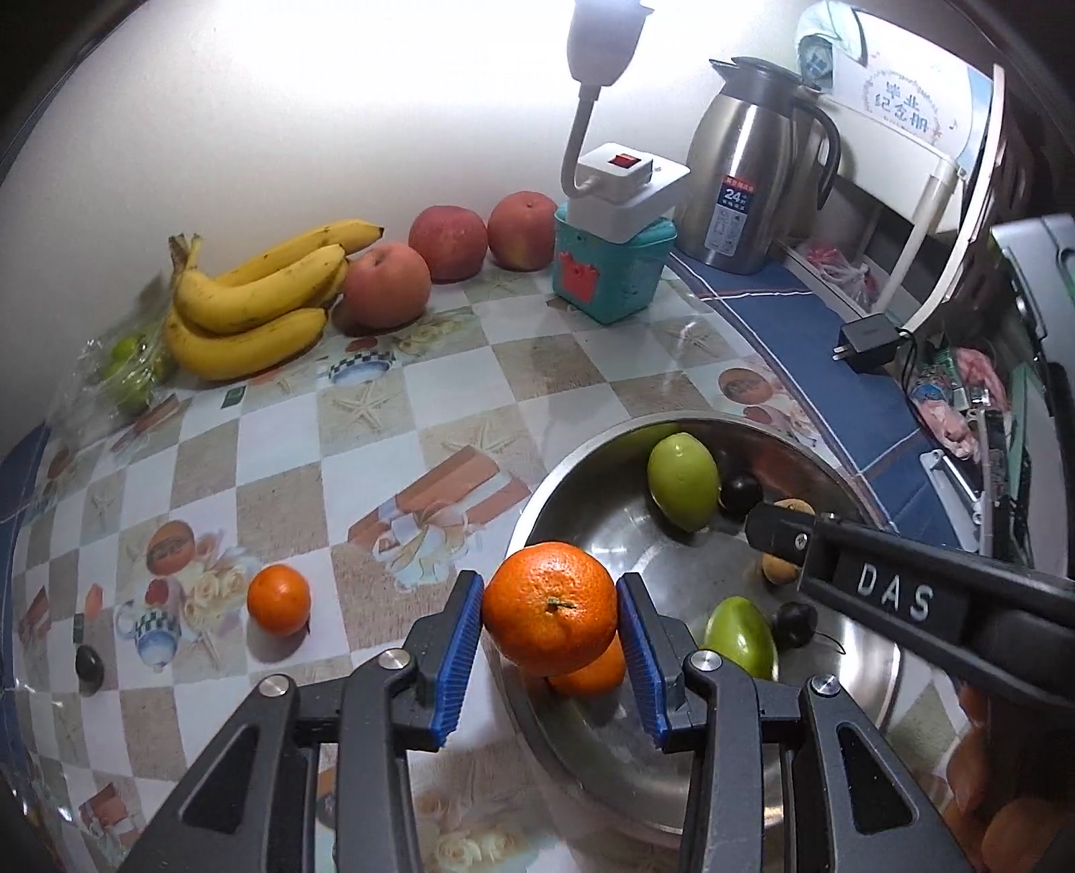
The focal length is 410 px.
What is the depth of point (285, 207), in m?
0.283
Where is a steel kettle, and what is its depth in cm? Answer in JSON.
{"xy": [740, 158], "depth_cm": 30.7}
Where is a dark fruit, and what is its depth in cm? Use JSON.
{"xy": [740, 492], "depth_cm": 22.1}
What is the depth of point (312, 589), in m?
0.192
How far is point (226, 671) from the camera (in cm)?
15.8
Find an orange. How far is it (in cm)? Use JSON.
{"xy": [550, 598], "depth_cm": 10.3}
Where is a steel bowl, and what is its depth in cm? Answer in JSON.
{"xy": [595, 501], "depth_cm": 22.1}
